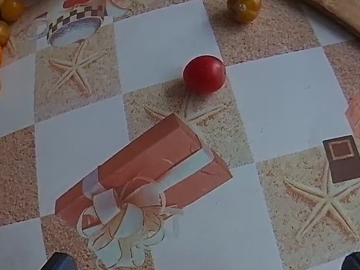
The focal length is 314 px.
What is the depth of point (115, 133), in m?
0.18
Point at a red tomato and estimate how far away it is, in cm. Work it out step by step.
Position in the image: (204, 73)
Edges: (182, 75), (226, 75)
Size in pixels = 226 - 182 = 44 px
Physical size ≈ 2.5 cm
Depth = focal length · physical size / size in pixels = 314 · 2.5 / 44 = 17.8 cm
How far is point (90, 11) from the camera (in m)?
0.21
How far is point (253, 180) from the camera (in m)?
0.17
